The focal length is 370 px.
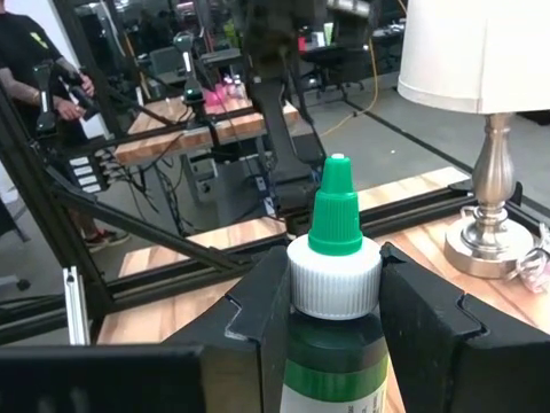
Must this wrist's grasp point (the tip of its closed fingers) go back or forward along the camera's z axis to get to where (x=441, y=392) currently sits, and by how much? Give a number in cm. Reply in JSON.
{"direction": "back", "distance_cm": 3.8}

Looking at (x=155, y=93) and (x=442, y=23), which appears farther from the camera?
(x=155, y=93)

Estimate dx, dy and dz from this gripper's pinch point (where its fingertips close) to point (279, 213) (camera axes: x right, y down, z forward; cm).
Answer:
(-1.1, -0.6, 51.4)

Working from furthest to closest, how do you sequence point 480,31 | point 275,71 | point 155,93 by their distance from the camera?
point 155,93 → point 275,71 → point 480,31

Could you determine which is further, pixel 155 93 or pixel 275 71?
pixel 155 93

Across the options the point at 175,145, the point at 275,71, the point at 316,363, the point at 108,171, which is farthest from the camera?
the point at 108,171

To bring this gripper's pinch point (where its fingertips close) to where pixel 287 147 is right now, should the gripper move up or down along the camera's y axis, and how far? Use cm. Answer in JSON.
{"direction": "up", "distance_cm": 11.7}

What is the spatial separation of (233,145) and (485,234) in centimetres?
121.1

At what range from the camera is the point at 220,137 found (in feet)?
5.122

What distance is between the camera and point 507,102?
0.342 meters

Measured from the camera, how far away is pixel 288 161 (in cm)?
61.4

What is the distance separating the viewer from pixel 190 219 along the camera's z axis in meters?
2.296

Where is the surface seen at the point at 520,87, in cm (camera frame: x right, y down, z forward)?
(23.5, -11.4, 33.4)

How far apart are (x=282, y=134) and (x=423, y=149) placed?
259.1 centimetres

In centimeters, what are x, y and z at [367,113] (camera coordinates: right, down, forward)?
(102.4, -103.4, 403.1)

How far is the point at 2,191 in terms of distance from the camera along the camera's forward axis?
2891 mm

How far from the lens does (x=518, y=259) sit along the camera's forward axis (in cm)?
50.0

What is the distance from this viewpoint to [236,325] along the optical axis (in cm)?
6.4

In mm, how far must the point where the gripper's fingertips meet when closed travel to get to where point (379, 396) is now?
37

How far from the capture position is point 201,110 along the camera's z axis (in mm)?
1652

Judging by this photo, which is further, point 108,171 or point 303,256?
point 108,171

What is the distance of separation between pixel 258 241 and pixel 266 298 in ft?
2.089

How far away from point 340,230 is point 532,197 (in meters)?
2.514

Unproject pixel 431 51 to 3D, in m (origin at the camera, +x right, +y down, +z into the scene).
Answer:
(0.169, -0.168, 0.385)

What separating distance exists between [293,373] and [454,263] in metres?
0.540

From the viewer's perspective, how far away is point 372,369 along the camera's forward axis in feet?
0.317

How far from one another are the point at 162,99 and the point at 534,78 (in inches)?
90.07
